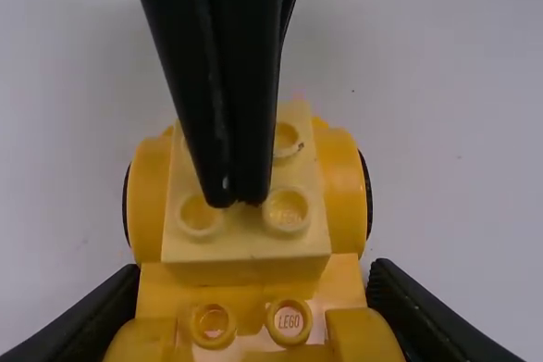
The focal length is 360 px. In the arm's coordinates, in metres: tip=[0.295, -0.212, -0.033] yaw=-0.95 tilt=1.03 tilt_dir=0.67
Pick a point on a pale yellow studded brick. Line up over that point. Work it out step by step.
Pale yellow studded brick: pixel (246, 237)
Spot straight below the gripper: (256, 282)
Offset right in the picture ≈ 0.001 m
Offset up in the picture ≈ 0.000 m
Picture right, in the arm's axes = (cos(yaw), sin(yaw)) = (cos(-0.95), sin(-0.95)) = (0.582, -0.813)
Picture up, in the arm's axes = (-sin(yaw), cos(yaw)) = (0.813, 0.582)
Move = offset right × picture right + offset up × picture up = 0.001 × (0.582, -0.813) + 0.000 × (0.813, 0.582) = (0.001, -0.001) m
Target = tip + move = (0.295, -0.212) + (0.001, -0.001) = (0.296, -0.213) m
Length of the move = √(0.001² + (-0.001)²) = 0.001 m
Lined up already (within 0.02 m)? 0.001 < 0.02, so yes
